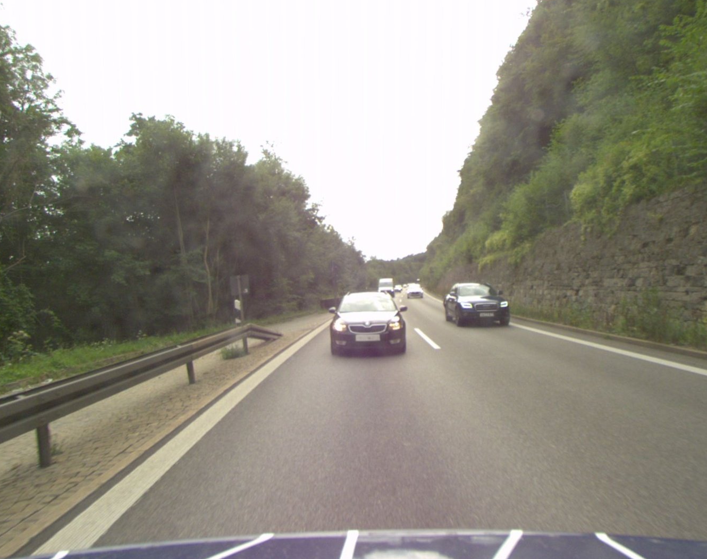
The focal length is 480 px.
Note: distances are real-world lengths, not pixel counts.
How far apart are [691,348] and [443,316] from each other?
1312cm

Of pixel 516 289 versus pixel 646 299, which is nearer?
pixel 646 299

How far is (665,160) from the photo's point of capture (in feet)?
46.3

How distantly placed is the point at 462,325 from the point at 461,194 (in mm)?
60456

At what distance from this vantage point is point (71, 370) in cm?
1338

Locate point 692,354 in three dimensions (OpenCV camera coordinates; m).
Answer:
(6.77, 1.51, 9.64)

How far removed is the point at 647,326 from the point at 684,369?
316cm

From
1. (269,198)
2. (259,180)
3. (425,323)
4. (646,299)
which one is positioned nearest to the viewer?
(646,299)

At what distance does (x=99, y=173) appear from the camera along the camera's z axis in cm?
2197

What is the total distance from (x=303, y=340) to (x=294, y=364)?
187 inches

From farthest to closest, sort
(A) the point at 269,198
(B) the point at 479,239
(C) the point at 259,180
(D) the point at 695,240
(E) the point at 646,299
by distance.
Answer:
(B) the point at 479,239
(A) the point at 269,198
(C) the point at 259,180
(E) the point at 646,299
(D) the point at 695,240

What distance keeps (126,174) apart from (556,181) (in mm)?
21046

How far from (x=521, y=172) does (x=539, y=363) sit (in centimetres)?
3644

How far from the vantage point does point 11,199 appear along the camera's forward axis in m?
21.2

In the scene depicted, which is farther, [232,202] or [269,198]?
[269,198]

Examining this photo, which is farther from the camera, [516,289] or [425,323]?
[516,289]

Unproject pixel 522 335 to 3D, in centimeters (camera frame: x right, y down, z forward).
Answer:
(522, 175, 1497)

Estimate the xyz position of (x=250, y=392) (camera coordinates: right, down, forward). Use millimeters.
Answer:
(-1709, 1868, 7968)

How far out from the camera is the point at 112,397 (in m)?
5.76

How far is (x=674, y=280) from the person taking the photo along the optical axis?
1196 cm

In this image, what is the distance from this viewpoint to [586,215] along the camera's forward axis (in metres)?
18.4

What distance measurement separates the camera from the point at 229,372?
10.2m

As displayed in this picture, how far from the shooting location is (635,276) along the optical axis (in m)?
13.7
